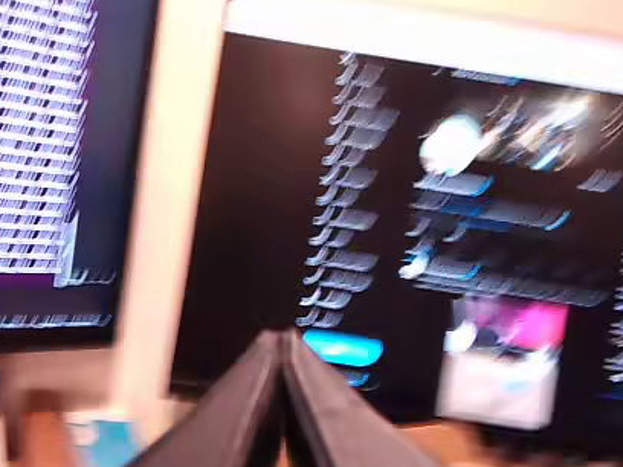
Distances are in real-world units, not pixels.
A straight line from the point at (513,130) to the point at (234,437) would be 51.8cm long.
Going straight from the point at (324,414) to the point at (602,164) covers 53.6cm.
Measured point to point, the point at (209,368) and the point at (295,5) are 30.0cm apart.
